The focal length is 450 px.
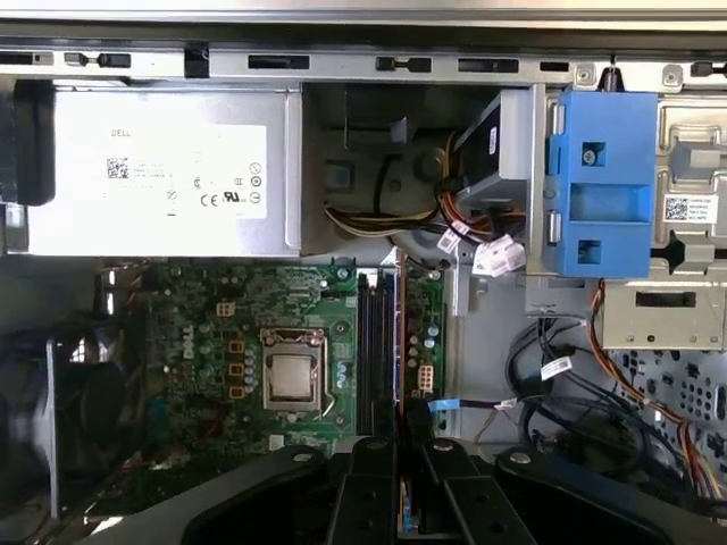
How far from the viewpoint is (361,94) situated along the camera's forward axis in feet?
0.675

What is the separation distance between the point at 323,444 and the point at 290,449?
26.9 centimetres

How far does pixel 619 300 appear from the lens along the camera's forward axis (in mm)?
209

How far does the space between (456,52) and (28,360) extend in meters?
0.250

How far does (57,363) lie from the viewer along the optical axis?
0.216 metres

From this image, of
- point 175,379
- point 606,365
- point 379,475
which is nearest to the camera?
point 379,475

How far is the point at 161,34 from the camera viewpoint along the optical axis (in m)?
0.191

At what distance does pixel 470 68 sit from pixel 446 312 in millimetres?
207

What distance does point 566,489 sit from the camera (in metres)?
0.093

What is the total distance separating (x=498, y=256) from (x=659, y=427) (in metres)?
0.200

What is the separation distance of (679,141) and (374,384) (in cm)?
25.1

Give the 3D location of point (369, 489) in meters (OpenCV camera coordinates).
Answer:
(0.001, 0.043, 0.091)

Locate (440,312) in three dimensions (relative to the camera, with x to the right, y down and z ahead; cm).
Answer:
(6.0, 2.8, 35.7)

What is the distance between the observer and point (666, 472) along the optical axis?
30.5 centimetres

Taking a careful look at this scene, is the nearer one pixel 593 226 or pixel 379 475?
pixel 379 475

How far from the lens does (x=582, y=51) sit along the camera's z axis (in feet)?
0.634

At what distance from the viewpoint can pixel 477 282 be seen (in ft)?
1.217

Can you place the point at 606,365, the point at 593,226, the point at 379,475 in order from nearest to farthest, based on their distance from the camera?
the point at 379,475 → the point at 593,226 → the point at 606,365

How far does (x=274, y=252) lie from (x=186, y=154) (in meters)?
0.061

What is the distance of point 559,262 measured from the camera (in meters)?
0.204

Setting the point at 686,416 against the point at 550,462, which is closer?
the point at 550,462

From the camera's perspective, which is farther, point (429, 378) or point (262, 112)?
point (429, 378)

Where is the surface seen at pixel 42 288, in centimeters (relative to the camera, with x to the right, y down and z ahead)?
(-17.4, 0.6, 24.0)
